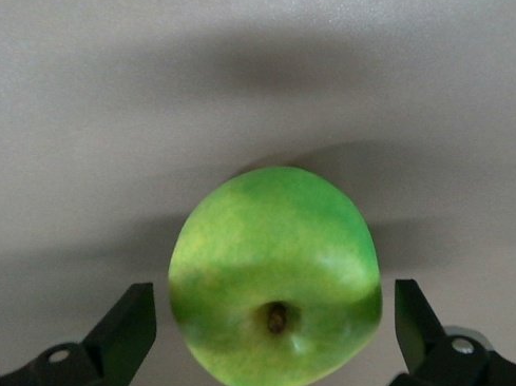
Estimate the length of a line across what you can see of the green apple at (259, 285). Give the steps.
True span ~ 7.3 cm
Edges: (178, 322), (371, 236)
Span in pixels = sqrt((371 - 178)**2 + (322 - 236)**2) = 211 px
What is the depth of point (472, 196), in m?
0.190
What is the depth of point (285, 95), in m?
0.181
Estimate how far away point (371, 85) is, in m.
0.179
